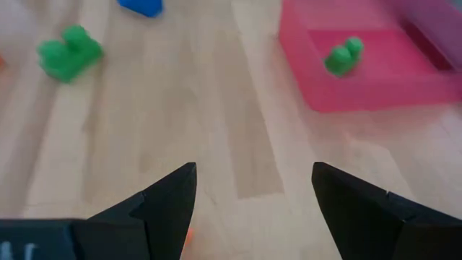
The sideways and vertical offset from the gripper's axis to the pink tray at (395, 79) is 0.158 m right and 0.022 m up.
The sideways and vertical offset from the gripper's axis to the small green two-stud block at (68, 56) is 0.193 m left and 0.043 m up.
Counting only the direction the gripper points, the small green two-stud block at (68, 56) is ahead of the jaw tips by 0.175 m.
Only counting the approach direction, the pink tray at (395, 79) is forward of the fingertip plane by 0.148 m.
